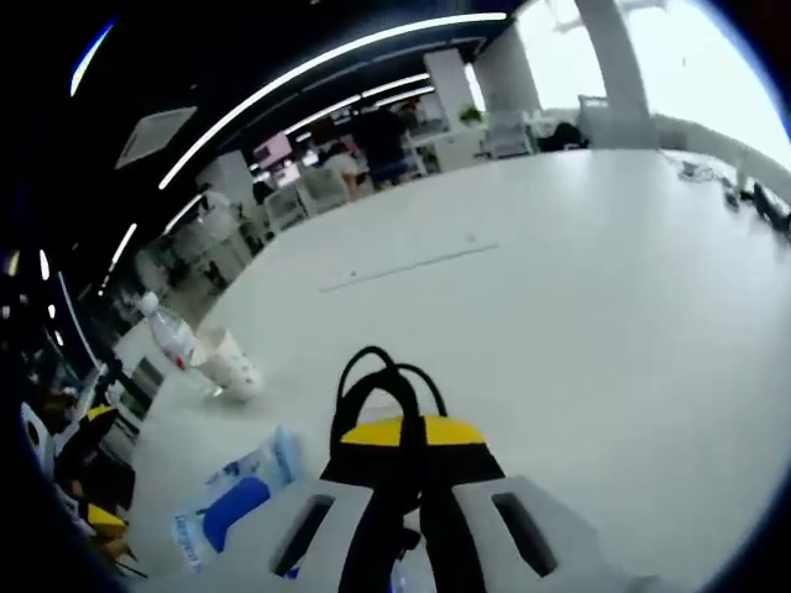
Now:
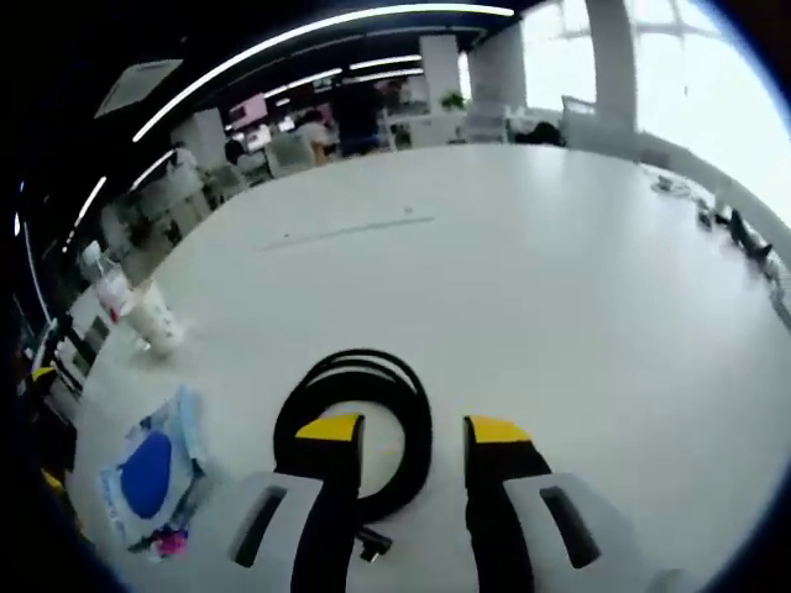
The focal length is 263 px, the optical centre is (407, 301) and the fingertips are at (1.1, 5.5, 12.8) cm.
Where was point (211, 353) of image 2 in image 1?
[298, 397]
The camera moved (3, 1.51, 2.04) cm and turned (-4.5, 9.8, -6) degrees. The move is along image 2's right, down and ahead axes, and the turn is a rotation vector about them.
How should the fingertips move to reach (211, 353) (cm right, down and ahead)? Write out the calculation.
Match in image 1: (298, 397)
Lens distortion: too large to triangulate
Estimated depth ≈ 21.4 cm
Right of the camera ≈ -20.4 cm
Down from the camera ≈ 5.5 cm
Offset = (right, down, depth) − fingertips = (-20.4, 5.5, 21.4) − (1.1, 5.5, 12.8) = (-21.5, 0.0, 8.6) cm
Is that point where the fingertips would close? no
